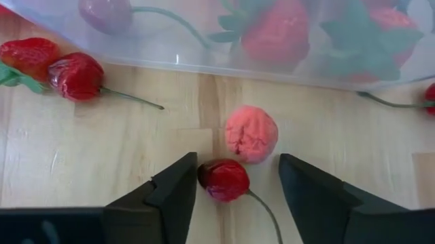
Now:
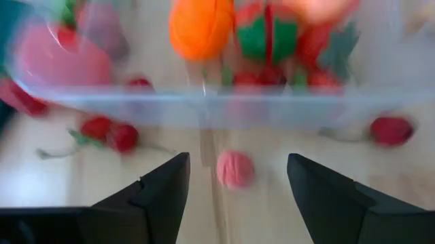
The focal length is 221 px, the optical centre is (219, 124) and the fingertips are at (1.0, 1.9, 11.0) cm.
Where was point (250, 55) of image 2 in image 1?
out of view
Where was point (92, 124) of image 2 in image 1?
[24, 50]
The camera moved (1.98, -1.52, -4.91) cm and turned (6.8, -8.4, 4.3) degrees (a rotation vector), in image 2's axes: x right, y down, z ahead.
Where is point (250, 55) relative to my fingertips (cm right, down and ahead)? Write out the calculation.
In image 1: out of view, so can't triangulate
Depth by eye ≈ 14.7 cm
Right of the camera = (x - centre x) · depth / focal length = (250 - 219) · 14.7 / 221 = 2.1 cm
Down from the camera = (y - centre y) · depth / focal length = (55 - 124) · 14.7 / 221 = -4.6 cm
Offset = (right, down, depth) - fingertips = (2.1, -4.6, 14.7) - (1.0, 1.9, 11.0) = (1.1, -6.5, 3.7) cm
Between the fingers? no
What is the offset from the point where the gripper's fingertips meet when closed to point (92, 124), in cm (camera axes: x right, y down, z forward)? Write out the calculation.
In image 1: (24, 50)
Lens distortion: small
Without the rotation = (24, 50) rotated by (-6.8, 8.4, -4.3) degrees = (76, 96)
Parallax in y = 96 - 124 = -28 px
Pixels from centre = 96 - 124 = -28 px
Depth = (focal length · move down - pixels from centre · move ahead) / parallax = (221 · (-1.52) - (-28) · (-4.91)) / (-28) = (-335.92 - 137.48) / (-28) = -473.4 / (-28) = 16.9 cm
Right of the camera = (x - centre x) · depth / focal length = (92 - 219) · 16.9 / 221 = -9.7 cm
Down from the camera = (y - centre y) · depth / focal length = (124 - 124) · 16.9 / 221 = 0.0 cm
Offset = (right, down, depth) - fingertips = (-9.7, 0.0, 16.9) - (1.0, 1.9, 11.0) = (-10.7, -1.9, 5.9) cm
Between the fingers? no
